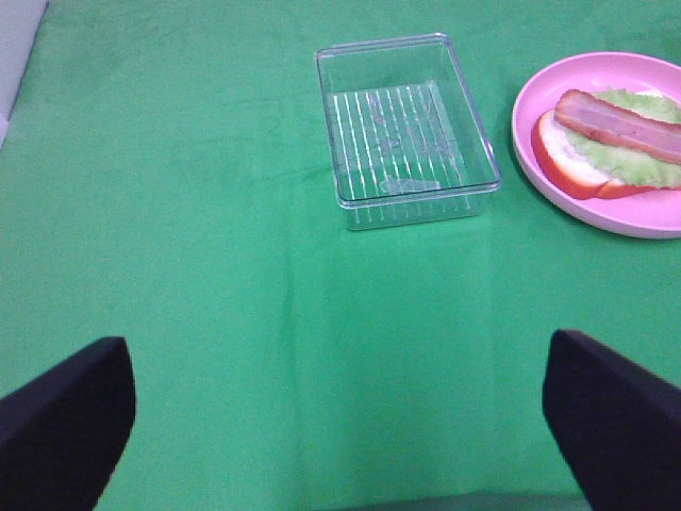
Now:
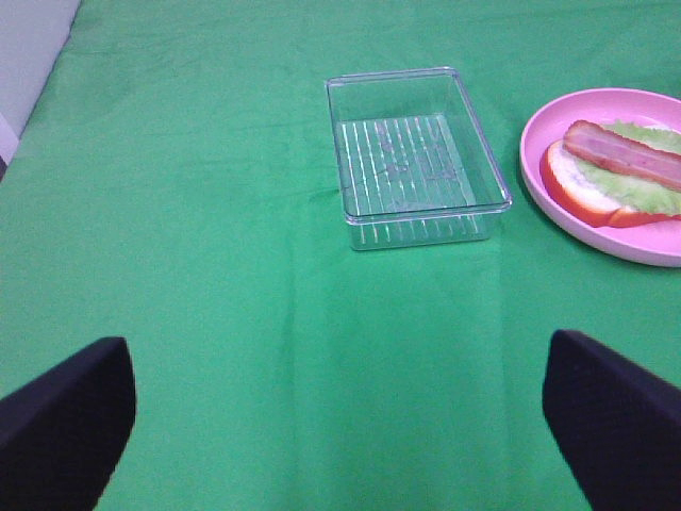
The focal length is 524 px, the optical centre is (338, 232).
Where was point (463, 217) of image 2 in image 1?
[456, 197]
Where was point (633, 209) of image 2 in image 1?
[621, 181]
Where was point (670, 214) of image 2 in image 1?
[658, 186]
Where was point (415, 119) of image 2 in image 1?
[407, 88]
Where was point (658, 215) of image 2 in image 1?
[645, 187]
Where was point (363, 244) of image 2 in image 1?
[357, 223]
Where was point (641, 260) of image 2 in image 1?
[628, 234]
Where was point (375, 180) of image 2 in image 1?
[367, 156]
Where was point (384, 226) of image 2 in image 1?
[378, 208]
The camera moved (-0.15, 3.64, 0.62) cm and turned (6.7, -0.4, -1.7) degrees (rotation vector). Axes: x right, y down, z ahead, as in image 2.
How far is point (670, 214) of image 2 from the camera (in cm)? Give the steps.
Match in image 1: (658, 186)
Lens distortion: small
With the camera's turn undone = (658, 186) rotated by (-6.7, 0.4, 1.7) degrees = (663, 257)
Shift in y = 257 - 214 = 43 px
Pixels from centre = 257 - 232 = 25 px
Depth = (focal length · move down - pixels from centre · move ahead) / shift = (524 · 3.64 - 25 · 0.62) / 43 = (1907.36 - 15.5) / 43 = 1891.86 / 43 = 44.0 cm
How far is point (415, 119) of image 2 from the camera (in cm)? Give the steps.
Match in image 1: (407, 88)
Lens distortion: small
With the camera's turn undone = (407, 88) rotated by (-6.7, 0.4, 1.7) degrees = (412, 154)
Shift in y = 154 - 119 = 35 px
Pixels from centre = 154 - 232 = -78 px
Depth = (focal length · move down - pixels from centre · move ahead) / shift = (524 · 3.64 - (-78) · 0.62) / 35 = (1907.36 - (-48.36)) / 35 = 1955.72 / 35 = 55.9 cm
